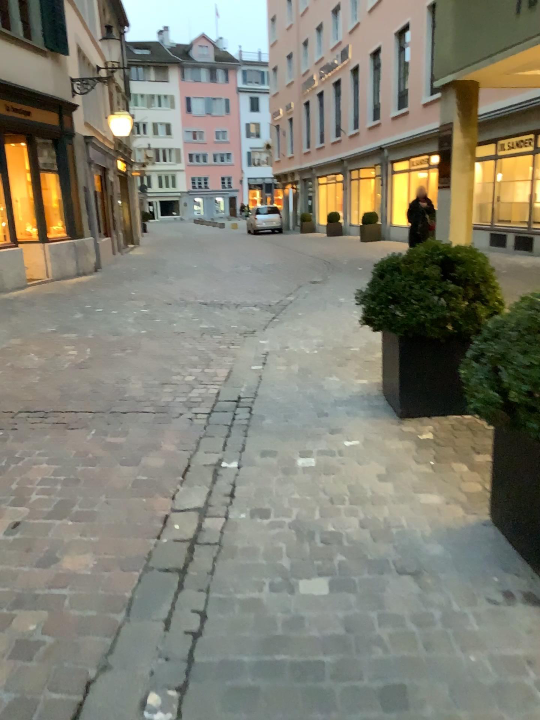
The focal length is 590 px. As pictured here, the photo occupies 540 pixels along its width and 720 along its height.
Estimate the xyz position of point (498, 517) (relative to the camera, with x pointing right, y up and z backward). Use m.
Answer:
(0.84, -0.61, -2.19)

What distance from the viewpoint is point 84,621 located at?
1.89m

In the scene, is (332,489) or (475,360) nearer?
(475,360)

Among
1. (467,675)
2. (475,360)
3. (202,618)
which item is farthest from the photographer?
(475,360)

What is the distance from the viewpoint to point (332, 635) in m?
1.79

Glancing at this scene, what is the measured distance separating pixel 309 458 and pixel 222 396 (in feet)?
3.85

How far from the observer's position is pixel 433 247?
3611 mm

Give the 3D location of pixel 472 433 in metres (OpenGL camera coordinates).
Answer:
(1.11, -0.44, -3.24)

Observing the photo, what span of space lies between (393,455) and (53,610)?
1.77 m

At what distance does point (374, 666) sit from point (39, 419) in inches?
107

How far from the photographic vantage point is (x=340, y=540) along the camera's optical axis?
2.31 metres

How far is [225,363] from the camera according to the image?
492 centimetres

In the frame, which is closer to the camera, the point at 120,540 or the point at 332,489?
the point at 120,540

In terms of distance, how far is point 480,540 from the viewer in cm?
226

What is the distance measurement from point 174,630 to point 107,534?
0.65 metres

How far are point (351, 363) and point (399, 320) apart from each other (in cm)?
146

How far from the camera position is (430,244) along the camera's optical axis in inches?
143

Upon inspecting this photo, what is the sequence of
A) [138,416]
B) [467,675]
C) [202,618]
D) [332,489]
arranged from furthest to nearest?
[138,416], [332,489], [202,618], [467,675]

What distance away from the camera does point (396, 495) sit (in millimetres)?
2635

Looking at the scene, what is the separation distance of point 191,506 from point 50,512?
0.60 meters

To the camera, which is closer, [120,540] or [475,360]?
[475,360]

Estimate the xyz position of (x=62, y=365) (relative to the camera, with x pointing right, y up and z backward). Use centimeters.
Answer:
(-172, -11, -493)

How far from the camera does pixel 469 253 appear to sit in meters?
3.52
